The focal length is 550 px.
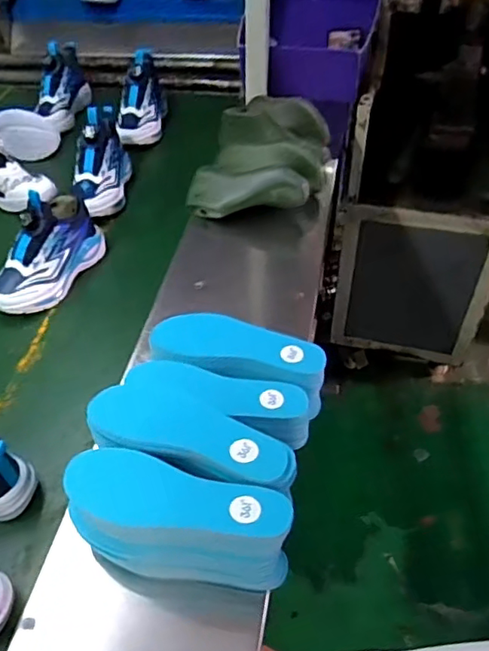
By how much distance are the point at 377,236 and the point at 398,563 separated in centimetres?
76.0

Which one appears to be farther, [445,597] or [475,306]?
[475,306]

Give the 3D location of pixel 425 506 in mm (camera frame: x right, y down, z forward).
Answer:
(453, 455, 1337)

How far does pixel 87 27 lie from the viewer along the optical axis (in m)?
1.572

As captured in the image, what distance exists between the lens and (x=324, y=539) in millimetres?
1213

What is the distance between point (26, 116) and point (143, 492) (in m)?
0.964

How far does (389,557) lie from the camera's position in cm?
121.2

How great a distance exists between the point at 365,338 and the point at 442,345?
20.4 cm

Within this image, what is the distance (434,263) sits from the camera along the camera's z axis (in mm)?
1348

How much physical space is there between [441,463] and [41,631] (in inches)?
41.77

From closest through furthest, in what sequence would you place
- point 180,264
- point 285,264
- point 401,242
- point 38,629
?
point 180,264, point 285,264, point 38,629, point 401,242

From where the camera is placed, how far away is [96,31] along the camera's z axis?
1575mm

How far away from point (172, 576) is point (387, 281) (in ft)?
3.533

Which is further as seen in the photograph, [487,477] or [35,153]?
[487,477]

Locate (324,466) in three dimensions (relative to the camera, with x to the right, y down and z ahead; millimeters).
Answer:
(210, 372, 1413)

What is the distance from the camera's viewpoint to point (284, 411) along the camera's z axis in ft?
2.011

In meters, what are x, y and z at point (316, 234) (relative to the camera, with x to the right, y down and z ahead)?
(0.124, -0.150, 1.021)

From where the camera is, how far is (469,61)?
1.128m

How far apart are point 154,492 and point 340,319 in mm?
1152

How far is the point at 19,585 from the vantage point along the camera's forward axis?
53.8cm

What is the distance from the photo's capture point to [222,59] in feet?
4.846

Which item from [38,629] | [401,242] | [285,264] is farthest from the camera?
[401,242]

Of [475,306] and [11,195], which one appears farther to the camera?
[475,306]
